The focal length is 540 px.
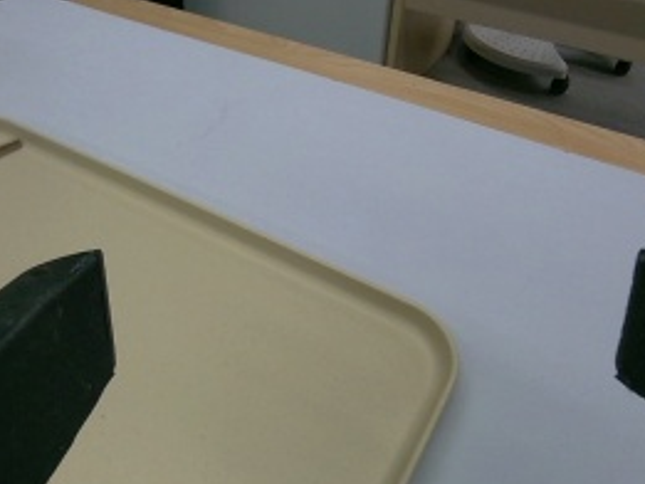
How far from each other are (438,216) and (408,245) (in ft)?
0.119

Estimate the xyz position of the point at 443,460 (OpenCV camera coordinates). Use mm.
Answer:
(49, 88, 219)

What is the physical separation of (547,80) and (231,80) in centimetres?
159.8

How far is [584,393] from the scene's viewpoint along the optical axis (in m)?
0.245

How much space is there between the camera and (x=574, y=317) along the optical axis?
279 millimetres

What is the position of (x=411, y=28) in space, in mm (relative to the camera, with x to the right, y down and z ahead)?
(257, -618, 1544)

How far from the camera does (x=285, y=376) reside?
24.2 centimetres

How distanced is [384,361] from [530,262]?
115 millimetres

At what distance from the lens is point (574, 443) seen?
227 millimetres

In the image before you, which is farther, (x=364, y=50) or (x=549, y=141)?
(x=364, y=50)

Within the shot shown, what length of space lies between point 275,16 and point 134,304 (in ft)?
4.919

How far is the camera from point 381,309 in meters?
0.269

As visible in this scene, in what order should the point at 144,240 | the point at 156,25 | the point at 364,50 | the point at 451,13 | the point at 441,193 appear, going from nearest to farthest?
the point at 144,240
the point at 441,193
the point at 156,25
the point at 451,13
the point at 364,50

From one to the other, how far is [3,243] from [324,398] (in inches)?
7.90

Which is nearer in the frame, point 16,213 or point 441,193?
point 16,213

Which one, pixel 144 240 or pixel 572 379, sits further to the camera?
pixel 144 240

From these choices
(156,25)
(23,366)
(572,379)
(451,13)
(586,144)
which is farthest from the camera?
(451,13)

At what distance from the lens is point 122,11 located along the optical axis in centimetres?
61.1

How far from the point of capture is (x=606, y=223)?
0.339 metres

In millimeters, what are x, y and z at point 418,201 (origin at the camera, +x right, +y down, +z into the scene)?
(62, -26, 345)

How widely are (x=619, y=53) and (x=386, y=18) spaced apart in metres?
0.579

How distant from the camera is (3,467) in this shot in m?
0.062

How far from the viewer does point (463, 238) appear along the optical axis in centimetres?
32.1
